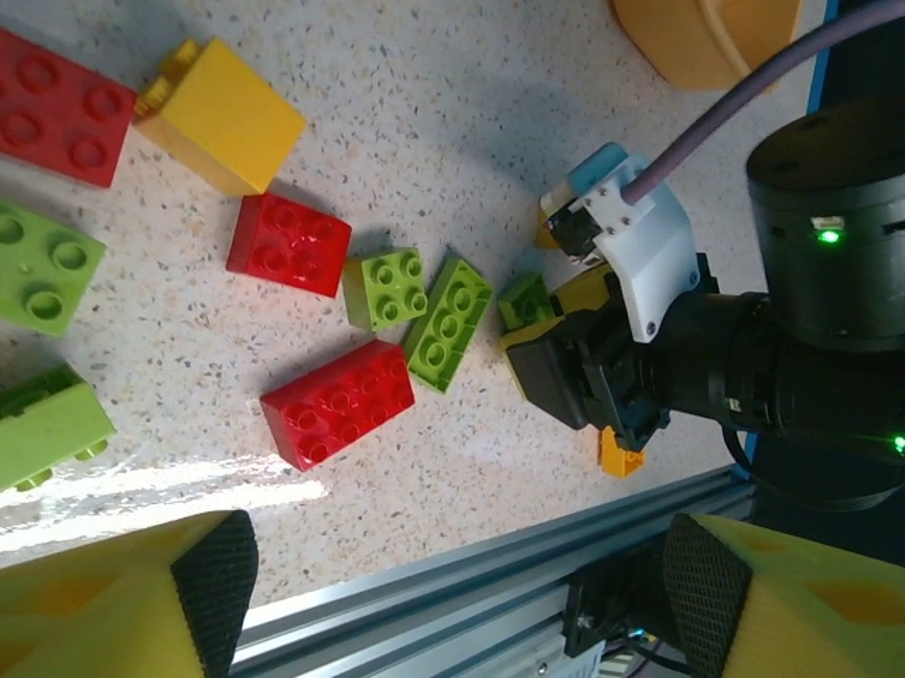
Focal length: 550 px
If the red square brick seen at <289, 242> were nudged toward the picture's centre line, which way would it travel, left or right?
right
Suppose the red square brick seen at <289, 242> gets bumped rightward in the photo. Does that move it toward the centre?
yes
